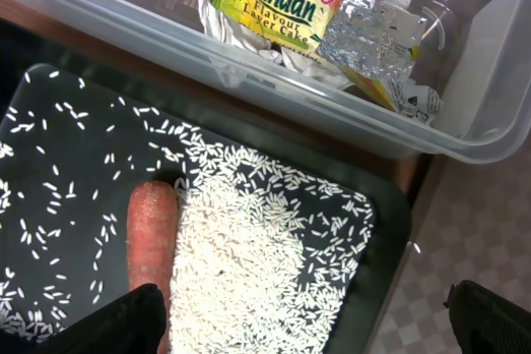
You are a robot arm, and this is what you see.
Still short of the black tray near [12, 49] after the jaws advance 33 centimetres straight ahead? (Y/N)
Answer:
N
how far is the black tray off the gripper line vertically in the hand cam
I need it in centimetres.
Answer:
up 5.8
How far ahead along the tool axis is the carrot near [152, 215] from the TCP (centimetres)? Number only.
Answer:
8.8
what sideways move puts the gripper in line with the carrot (centimetres)?
Answer:
left 8.5
What lateral correction lines the TCP up with the black tray (centimetres)?
Answer:
left 18.3
